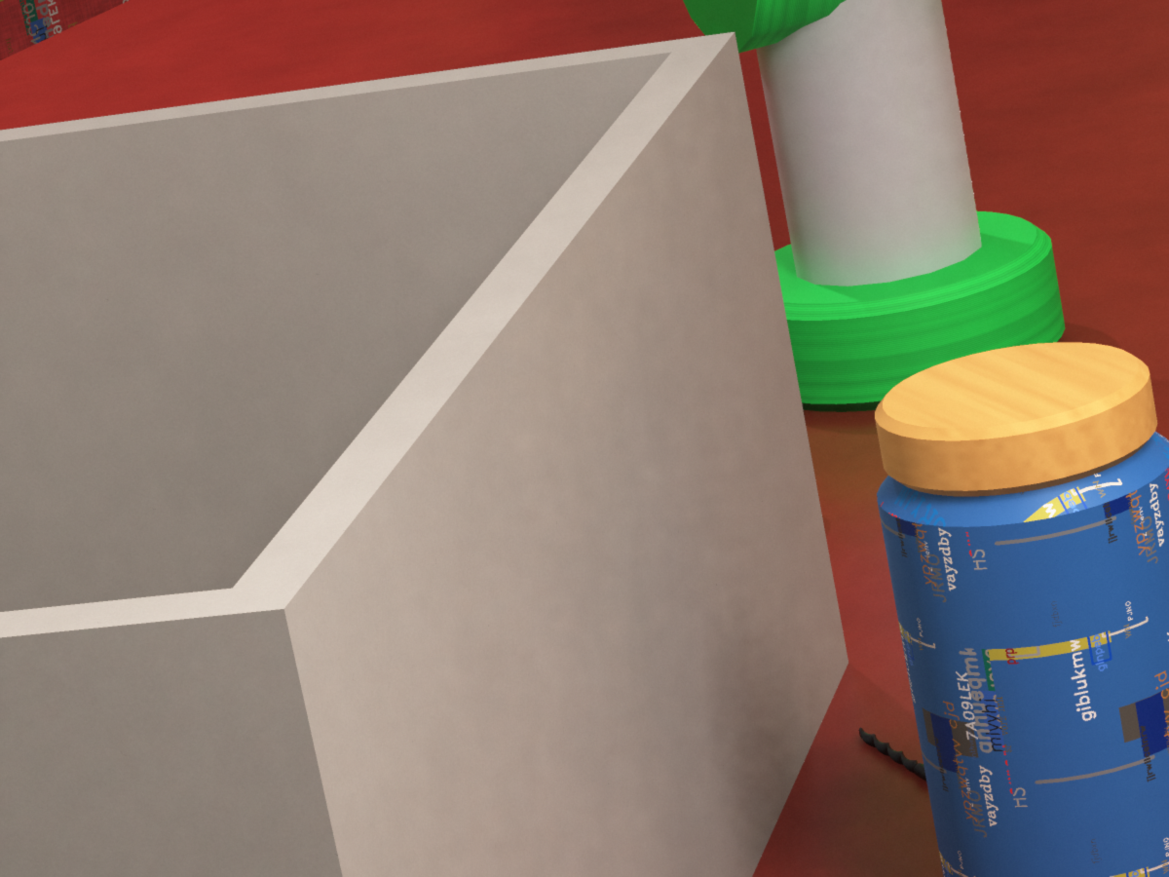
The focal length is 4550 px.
Measured from the camera, pixel (154, 629) is 77.5 centimetres away.
Comparing pixel (72, 104) with the jar near (1035, 606), the nearer to the camera is the jar near (1035, 606).
From the camera's viewpoint, the closer of pixel (257, 808) and pixel (1152, 540) is pixel (257, 808).
Looking at pixel (754, 119) and pixel (508, 243), the camera sits closer to pixel (508, 243).
The scene depth at pixel (848, 697) is 116.1 centimetres.
The jar near (1035, 606) lies at a distance from pixel (72, 104) of about 117.7 centimetres.
